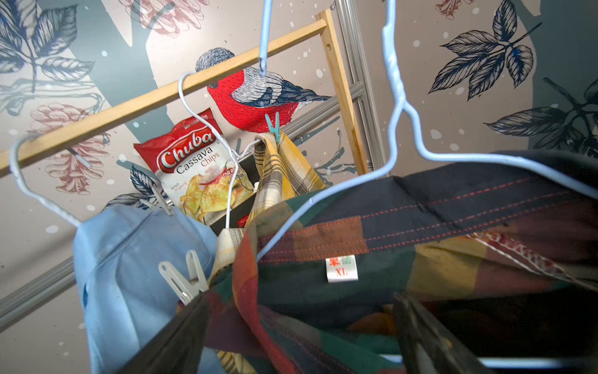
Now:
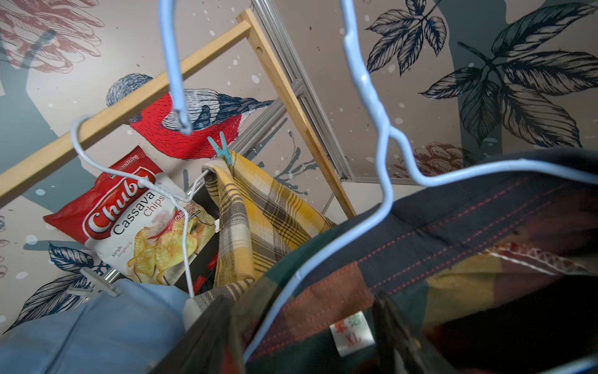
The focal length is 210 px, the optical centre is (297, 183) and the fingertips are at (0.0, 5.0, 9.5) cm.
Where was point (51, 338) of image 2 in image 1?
[132, 218]
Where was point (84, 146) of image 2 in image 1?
[184, 94]
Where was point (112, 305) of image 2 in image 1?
[167, 219]
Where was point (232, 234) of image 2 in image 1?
[267, 195]
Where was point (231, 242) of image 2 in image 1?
[265, 201]
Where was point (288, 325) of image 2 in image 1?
[294, 247]
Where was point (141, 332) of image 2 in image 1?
[181, 246]
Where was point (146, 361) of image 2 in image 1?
[182, 267]
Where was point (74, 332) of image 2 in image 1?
[144, 223]
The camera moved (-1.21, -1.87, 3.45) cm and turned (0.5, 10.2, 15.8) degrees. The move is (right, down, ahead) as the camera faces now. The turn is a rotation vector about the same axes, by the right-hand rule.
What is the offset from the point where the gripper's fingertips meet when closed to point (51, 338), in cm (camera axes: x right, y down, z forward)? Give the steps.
In image 1: (132, 218)
Lens distortion: small, but non-square pixels can throw off triangulation
Estimated depth ≈ 16.0 cm
Right of the camera ≈ -18.9 cm
Down from the camera ≈ 11.1 cm
From the fingertips = (right, down, depth) - fingertips = (-18.9, 11.1, 16.0) - (0.0, 5.0, 9.5) = (-18.9, 6.1, 6.5) cm
Between the fingers? no
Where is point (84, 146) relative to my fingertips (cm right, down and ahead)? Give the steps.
In image 1: (184, 94)
Lens distortion: small, but non-square pixels can throw off triangulation
Estimated depth ≈ 17.3 cm
Right of the camera ≈ -17.6 cm
Down from the camera ≈ -2.8 cm
From the fingertips = (right, down, depth) - fingertips = (-17.6, -2.8, 17.3) - (0.0, 5.0, 9.5) = (-17.6, -7.8, 7.8) cm
Between the fingers? no
